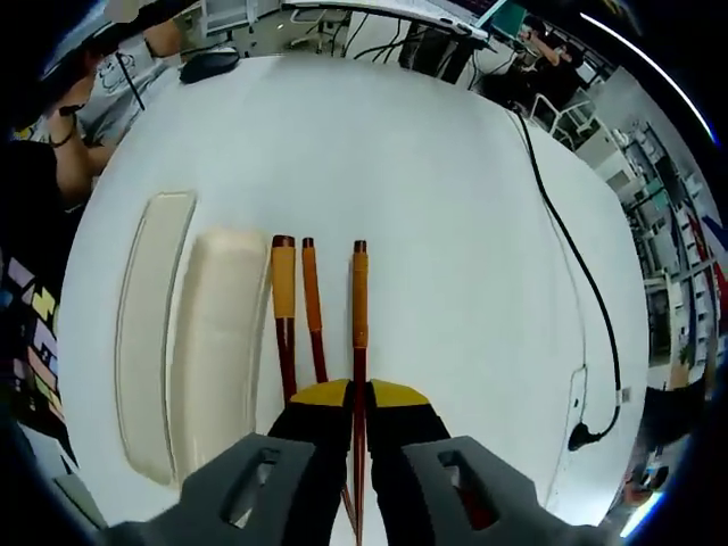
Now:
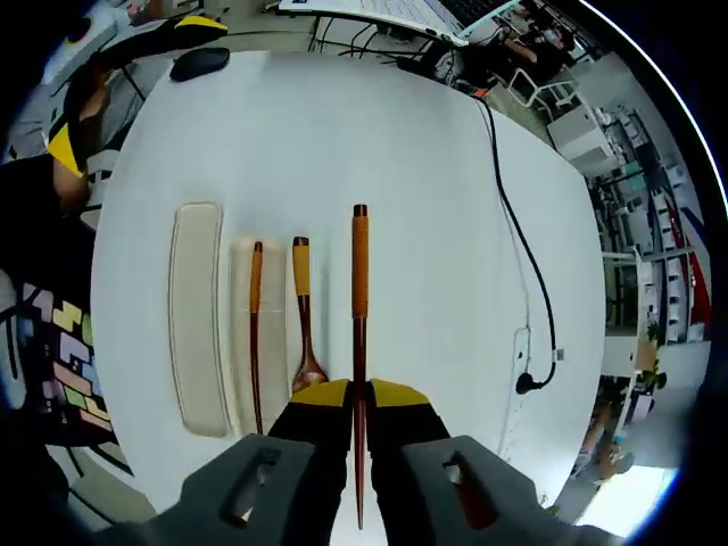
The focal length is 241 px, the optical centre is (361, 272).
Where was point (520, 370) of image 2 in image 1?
[575, 420]
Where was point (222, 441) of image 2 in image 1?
[165, 489]
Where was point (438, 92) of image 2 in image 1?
[464, 98]
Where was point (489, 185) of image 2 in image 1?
[531, 199]
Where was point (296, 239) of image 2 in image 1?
[278, 238]
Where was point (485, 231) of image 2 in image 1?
[535, 246]
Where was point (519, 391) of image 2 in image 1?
[571, 447]
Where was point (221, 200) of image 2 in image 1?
[197, 191]
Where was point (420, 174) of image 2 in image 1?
[452, 172]
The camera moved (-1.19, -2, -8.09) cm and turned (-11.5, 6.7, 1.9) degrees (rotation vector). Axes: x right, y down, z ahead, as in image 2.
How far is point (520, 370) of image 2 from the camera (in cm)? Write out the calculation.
Same point in image 1: (575, 420)
Lens distortion: too large to triangulate
Depth ≈ 29.4 cm
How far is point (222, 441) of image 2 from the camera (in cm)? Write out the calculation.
Same point in image 1: (165, 489)
Lens distortion: too large to triangulate
Depth ≈ 17.1 cm
